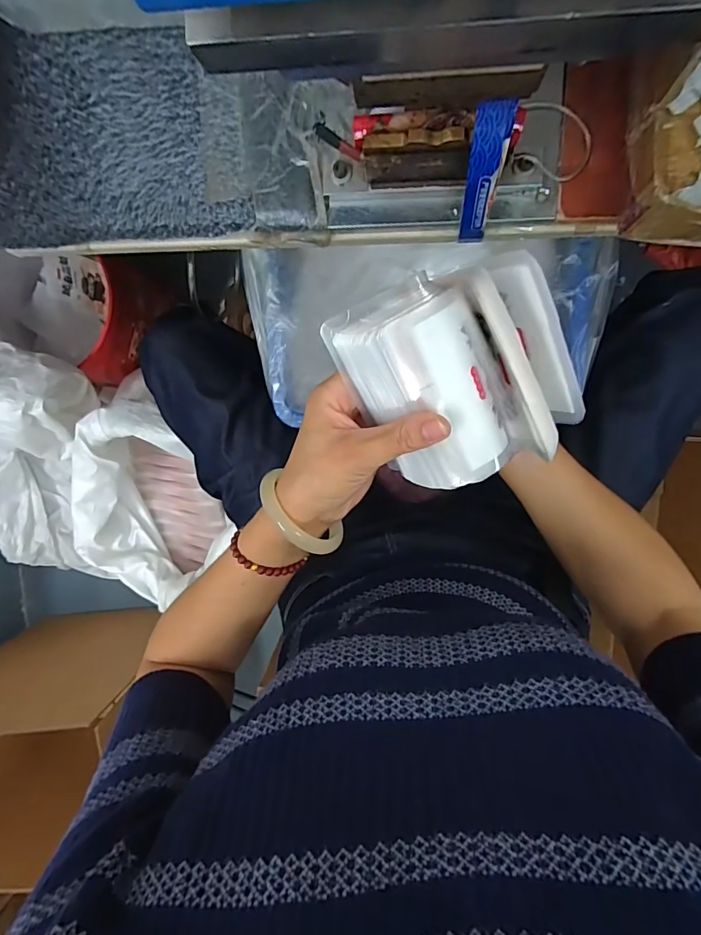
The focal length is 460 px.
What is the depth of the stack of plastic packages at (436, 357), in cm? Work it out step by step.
Endpoints: (339, 372), (554, 305)
Real span ≈ 13.5 cm
Apparent span = √((554 − 339)² + (372 − 305)²) = 225 px
Distance from the camera = focal length × real span ÷ apparent span = 460 × 13.5 ÷ 225 = 27.6 cm
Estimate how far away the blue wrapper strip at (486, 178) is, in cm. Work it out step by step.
Endpoints: (499, 101), (469, 242)
Real span ≈ 10.8 cm
Apparent span = √((499 − 469)² + (242 − 101)²) = 144 px
Distance from the camera = focal length × real span ÷ apparent span = 460 × 10.8 ÷ 144 = 34.5 cm
